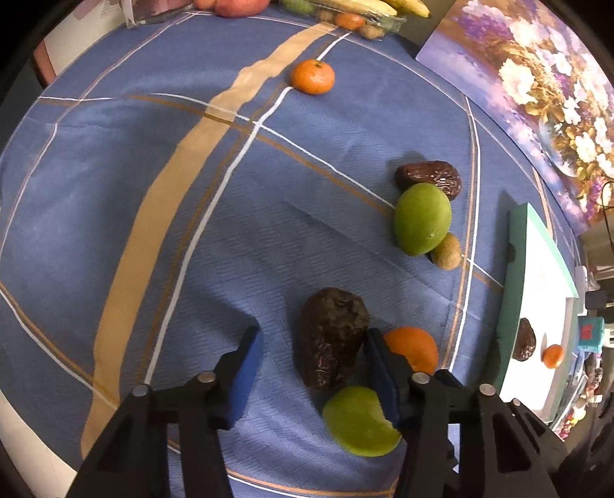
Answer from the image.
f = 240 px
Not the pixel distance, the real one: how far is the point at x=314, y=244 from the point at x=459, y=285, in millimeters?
121
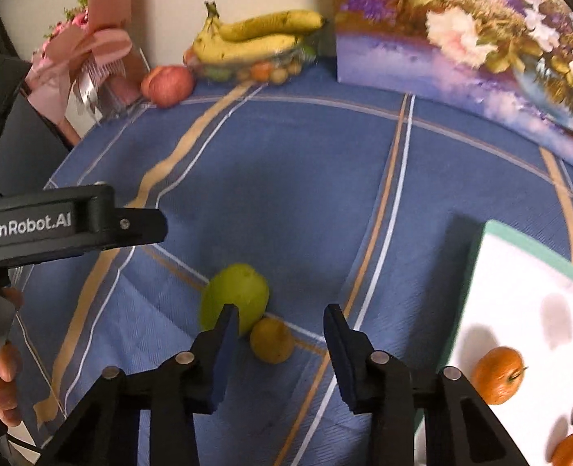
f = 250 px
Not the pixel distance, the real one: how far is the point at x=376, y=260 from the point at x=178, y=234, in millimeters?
156
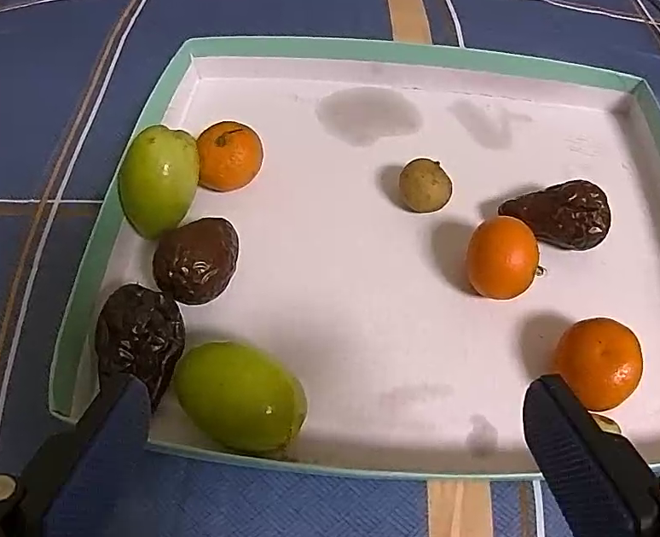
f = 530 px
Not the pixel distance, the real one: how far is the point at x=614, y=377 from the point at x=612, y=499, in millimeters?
125
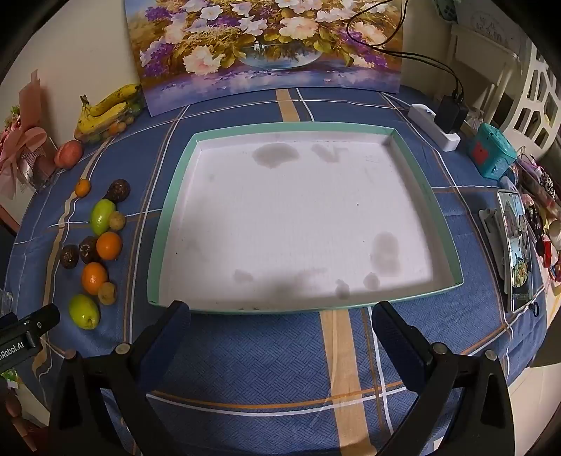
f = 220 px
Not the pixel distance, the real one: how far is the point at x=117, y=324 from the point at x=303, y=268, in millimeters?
207
